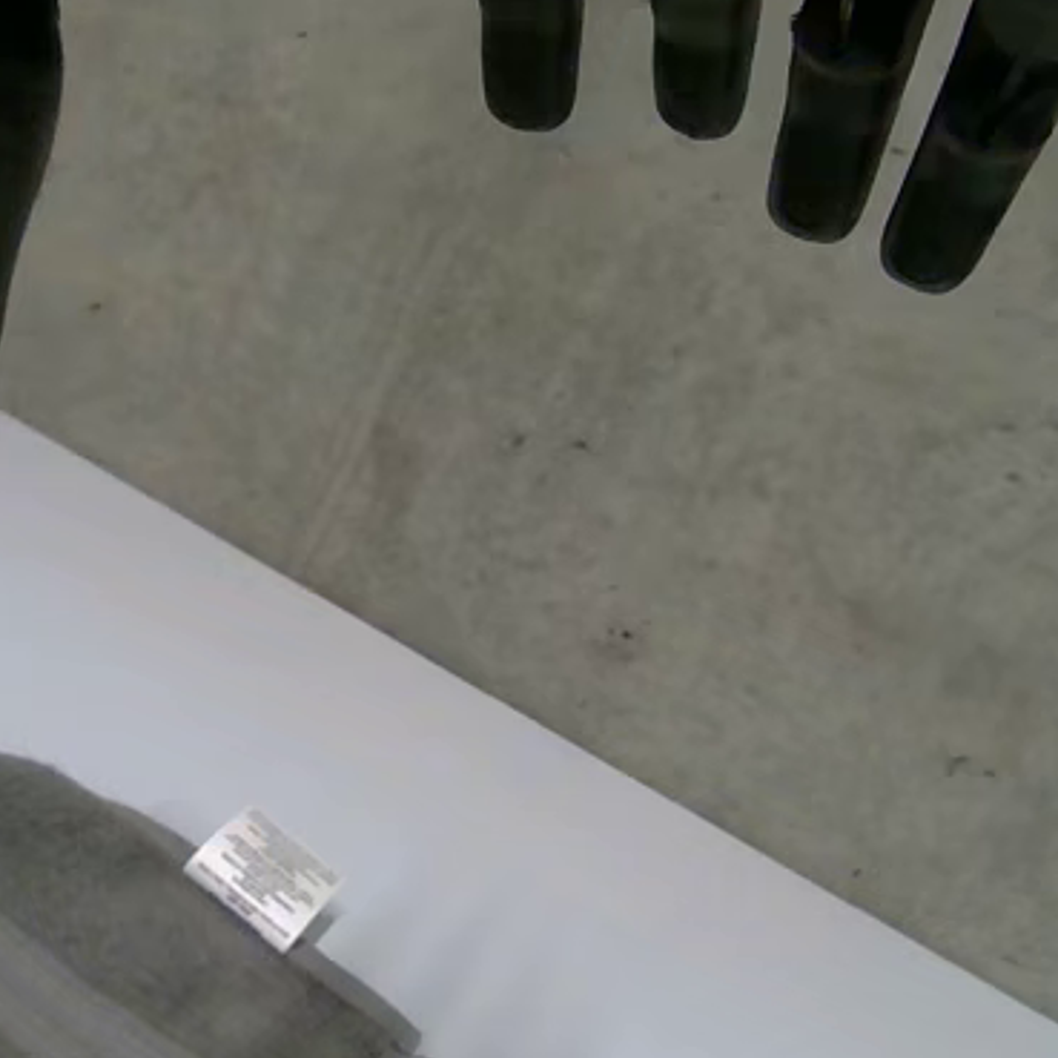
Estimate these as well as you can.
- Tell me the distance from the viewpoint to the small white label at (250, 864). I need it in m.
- Approximately 0.392 meters.
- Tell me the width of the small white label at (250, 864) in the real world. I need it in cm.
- About 4.4 centimeters, judging by the image.
